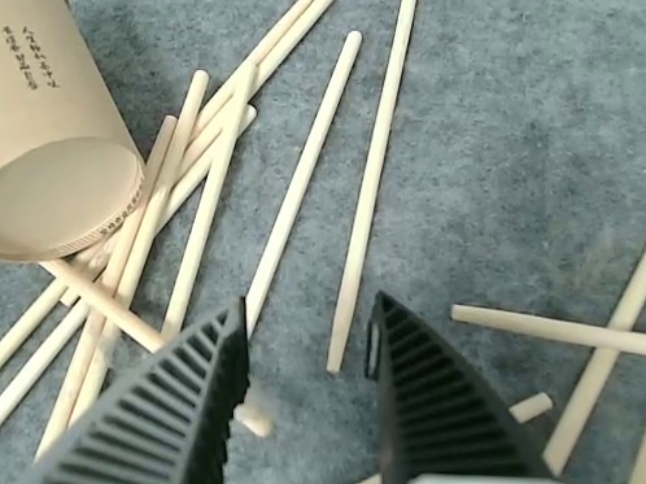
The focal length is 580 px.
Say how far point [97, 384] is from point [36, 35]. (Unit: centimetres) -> 10.3 centimetres
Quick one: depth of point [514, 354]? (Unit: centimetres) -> 17.2 centimetres
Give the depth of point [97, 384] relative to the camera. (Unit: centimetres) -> 17.7 centimetres
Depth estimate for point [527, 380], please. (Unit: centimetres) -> 16.9 centimetres
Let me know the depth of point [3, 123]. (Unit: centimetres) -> 14.9 centimetres
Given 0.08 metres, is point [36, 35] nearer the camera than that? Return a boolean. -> False
